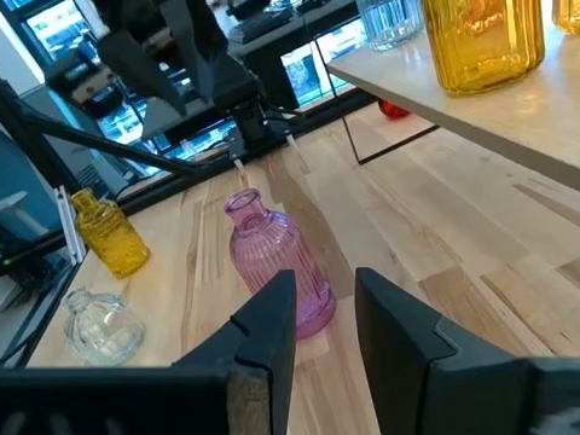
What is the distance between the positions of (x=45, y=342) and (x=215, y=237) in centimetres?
25.3

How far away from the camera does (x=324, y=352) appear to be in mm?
313

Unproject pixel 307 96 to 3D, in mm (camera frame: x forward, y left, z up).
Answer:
(1139, -51, 353)

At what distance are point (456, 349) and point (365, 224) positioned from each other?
0.375m

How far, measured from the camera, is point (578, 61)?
221 millimetres

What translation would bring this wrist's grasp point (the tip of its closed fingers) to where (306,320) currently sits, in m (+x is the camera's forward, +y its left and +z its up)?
(0.213, -0.003, -0.066)

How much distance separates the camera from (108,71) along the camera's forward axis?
12.15 inches

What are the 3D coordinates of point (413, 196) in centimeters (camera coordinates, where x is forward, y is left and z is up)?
(43.9, -13.9, 2.4)

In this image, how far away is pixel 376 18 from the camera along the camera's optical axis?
1.348ft

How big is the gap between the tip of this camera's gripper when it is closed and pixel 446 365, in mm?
53

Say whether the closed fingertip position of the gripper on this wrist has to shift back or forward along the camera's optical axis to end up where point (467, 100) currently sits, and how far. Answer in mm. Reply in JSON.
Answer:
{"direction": "forward", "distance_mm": 127}

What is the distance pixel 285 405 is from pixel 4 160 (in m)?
3.587

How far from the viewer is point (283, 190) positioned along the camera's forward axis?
58.8 cm

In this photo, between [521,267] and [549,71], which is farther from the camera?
[521,267]

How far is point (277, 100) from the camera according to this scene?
1130mm

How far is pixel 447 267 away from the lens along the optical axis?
333 mm

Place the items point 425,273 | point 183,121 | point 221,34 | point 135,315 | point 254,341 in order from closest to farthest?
point 254,341 → point 221,34 → point 425,273 → point 135,315 → point 183,121

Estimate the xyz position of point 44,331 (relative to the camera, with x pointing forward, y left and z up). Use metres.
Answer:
(0.523, 0.332, -0.154)

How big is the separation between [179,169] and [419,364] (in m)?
0.725

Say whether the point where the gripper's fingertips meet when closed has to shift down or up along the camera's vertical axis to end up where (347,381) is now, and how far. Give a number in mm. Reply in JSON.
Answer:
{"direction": "down", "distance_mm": 100}

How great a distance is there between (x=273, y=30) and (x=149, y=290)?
2.777 ft

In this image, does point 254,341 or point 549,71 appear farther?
point 549,71

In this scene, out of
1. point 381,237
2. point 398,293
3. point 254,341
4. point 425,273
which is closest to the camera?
point 254,341

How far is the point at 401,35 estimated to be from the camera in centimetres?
41.0

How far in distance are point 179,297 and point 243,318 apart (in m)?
0.412

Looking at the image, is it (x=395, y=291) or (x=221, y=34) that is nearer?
(x=395, y=291)

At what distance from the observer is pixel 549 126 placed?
179 mm
